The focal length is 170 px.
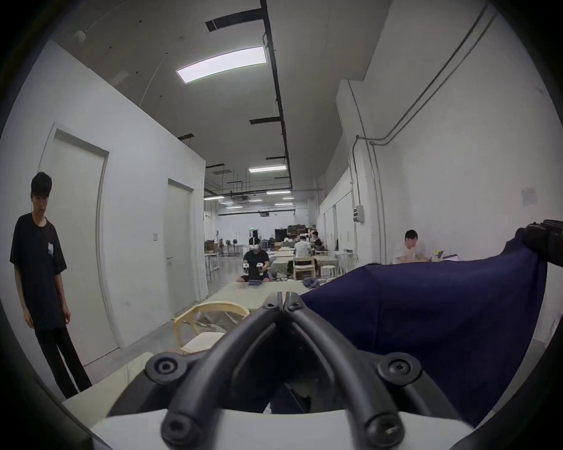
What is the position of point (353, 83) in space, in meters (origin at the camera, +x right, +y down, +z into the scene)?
(1.934, -3.880, 3.369)

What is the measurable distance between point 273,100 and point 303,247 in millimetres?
4453

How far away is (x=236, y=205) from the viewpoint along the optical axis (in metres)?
7.817

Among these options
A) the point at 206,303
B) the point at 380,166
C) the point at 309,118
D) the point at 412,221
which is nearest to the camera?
the point at 206,303

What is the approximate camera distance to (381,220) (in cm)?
314.5

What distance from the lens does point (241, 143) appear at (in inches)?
262.99

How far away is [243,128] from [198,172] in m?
3.461

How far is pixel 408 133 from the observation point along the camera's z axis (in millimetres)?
2281

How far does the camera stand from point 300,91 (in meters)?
3.987

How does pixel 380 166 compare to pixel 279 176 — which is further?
pixel 279 176

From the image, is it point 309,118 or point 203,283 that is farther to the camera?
point 309,118

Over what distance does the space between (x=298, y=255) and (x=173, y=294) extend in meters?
3.193

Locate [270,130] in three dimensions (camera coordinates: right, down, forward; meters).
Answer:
(-0.417, -3.608, 5.971)

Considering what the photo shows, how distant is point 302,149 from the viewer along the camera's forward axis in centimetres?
733.8

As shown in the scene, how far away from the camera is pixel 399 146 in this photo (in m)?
2.681

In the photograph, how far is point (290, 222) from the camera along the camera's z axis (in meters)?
7.575

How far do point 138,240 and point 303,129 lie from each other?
631.2 cm

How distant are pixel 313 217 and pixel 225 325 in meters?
6.360

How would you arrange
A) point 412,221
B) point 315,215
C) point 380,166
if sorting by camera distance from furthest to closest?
point 315,215, point 380,166, point 412,221

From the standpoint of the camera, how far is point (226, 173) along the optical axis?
8953 millimetres

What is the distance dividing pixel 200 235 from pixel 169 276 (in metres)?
1.221

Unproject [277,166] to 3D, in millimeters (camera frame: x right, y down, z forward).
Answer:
(-130, -1862, 5316)

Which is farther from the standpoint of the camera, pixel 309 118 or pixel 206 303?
pixel 309 118
